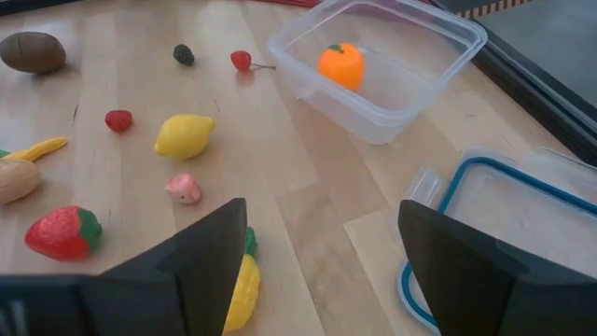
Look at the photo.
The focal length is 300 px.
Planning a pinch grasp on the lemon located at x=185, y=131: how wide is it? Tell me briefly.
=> 4.6 cm
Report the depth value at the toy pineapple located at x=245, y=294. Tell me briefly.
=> It's about 20.8 cm away.
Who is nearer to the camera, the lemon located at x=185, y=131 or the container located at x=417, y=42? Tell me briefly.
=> The lemon sits closer.
